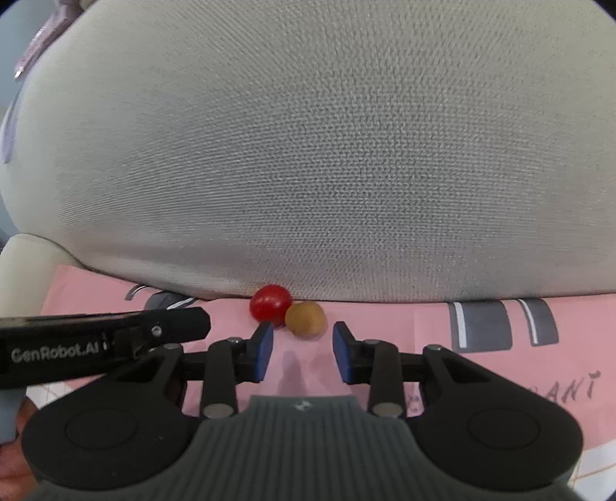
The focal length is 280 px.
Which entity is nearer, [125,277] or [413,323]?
[413,323]

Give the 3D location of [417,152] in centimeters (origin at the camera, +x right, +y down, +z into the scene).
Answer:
(5.9, -5.6, 13.4)

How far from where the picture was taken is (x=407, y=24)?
9.6 cm

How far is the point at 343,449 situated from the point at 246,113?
6.15 inches

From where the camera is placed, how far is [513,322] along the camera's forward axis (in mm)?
161

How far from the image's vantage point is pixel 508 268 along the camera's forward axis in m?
0.161

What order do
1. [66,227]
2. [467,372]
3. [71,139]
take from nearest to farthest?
1. [467,372]
2. [71,139]
3. [66,227]

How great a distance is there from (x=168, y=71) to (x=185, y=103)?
0.026 metres

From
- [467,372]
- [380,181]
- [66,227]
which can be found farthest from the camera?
[66,227]

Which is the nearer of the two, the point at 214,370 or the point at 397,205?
the point at 214,370

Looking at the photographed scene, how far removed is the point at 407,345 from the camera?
0.584 ft

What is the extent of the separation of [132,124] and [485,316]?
0.918 feet

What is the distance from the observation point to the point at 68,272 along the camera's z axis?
303 mm

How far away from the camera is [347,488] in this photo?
36 mm

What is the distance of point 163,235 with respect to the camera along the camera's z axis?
0.218m

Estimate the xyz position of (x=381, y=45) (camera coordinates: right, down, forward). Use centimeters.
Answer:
(3.7, -10.2, 10.6)

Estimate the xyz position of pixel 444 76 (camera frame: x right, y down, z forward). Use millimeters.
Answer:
(68, -89, 107)

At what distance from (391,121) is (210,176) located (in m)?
0.113

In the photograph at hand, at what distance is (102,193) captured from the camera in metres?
0.206

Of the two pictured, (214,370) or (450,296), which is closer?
(214,370)

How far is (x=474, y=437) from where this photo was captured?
4.3 centimetres

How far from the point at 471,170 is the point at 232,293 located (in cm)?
20.3

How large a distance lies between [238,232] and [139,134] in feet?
0.334
